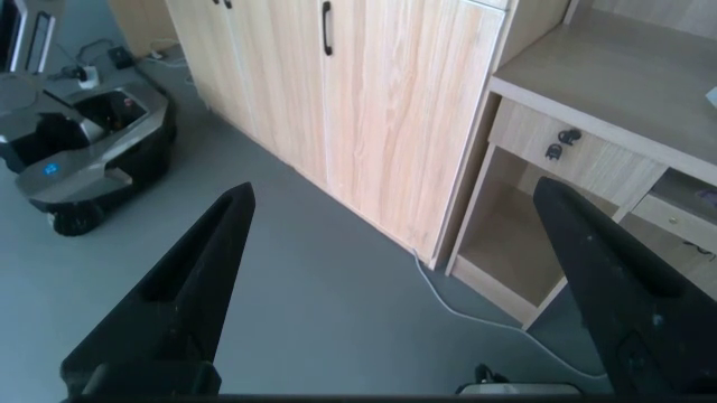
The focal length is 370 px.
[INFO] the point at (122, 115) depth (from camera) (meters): 1.25
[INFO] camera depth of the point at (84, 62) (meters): 1.73
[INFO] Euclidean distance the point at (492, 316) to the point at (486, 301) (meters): 0.04
